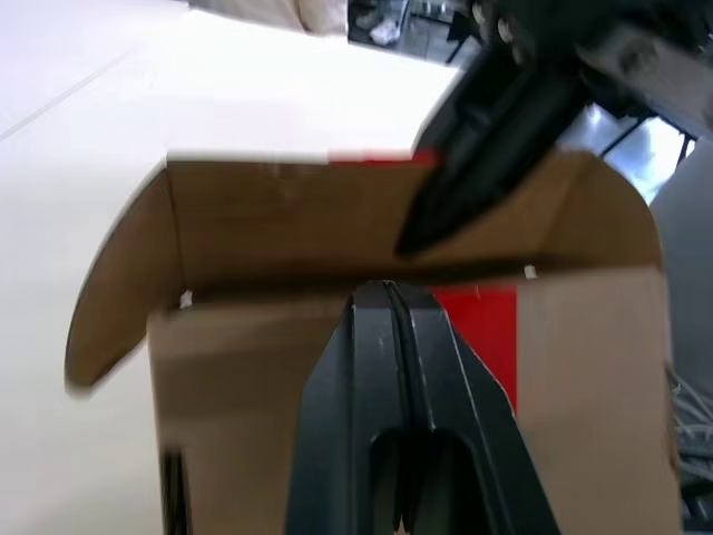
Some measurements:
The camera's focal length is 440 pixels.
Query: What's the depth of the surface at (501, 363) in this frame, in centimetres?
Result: Looks like 11.7 cm.
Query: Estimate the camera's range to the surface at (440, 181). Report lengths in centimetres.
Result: 15.0 cm from the camera.
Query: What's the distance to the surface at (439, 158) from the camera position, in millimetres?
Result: Roughly 149 mm from the viewpoint.
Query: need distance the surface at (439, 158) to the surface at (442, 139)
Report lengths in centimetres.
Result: Approximately 1.0 cm.
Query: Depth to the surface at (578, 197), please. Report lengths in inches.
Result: Its depth is about 6.5 in.
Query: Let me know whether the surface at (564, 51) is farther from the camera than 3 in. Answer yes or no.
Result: yes
